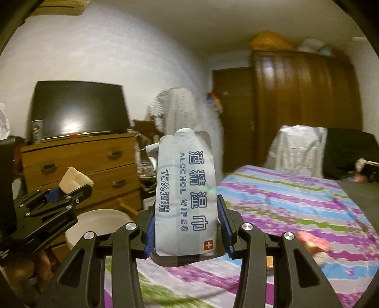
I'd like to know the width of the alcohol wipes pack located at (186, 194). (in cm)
4.2 cm
